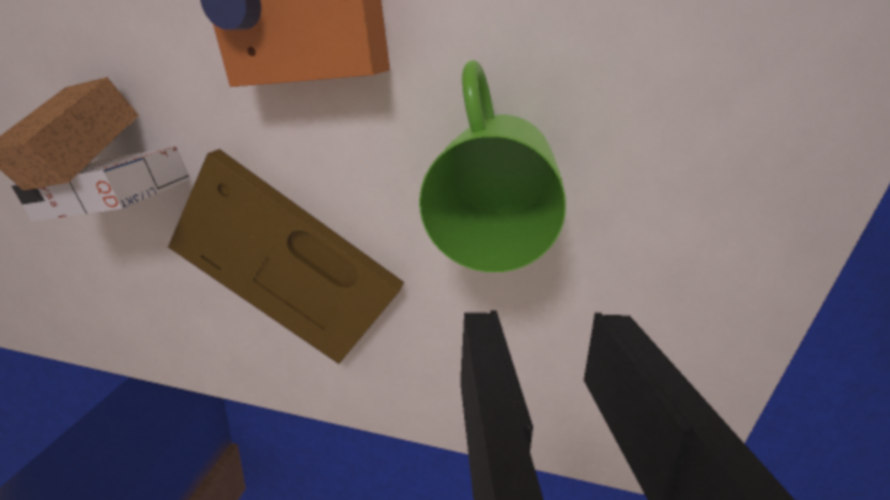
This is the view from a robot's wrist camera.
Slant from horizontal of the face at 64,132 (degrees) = 90
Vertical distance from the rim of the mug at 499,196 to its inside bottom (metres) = 0.092
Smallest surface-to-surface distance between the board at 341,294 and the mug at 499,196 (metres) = 0.108
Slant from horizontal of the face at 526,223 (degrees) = 86
